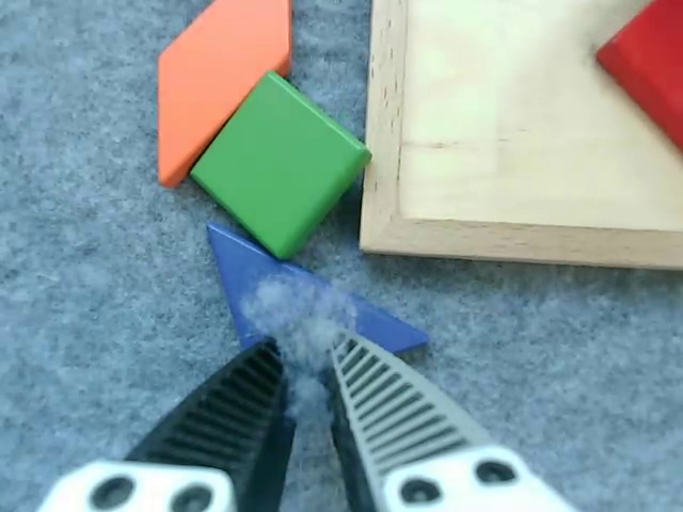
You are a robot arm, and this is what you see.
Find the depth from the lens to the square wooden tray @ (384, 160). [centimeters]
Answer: The square wooden tray @ (384, 160) sits about 12.8 cm away.
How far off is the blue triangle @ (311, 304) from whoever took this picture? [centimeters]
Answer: The camera is 12.0 cm from the blue triangle @ (311, 304).
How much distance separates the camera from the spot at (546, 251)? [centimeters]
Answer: 12.2 cm or so.
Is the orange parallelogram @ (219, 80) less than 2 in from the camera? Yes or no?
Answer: no
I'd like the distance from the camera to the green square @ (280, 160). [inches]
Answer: It's 4.7 in away.
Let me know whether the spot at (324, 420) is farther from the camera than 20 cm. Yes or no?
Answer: no
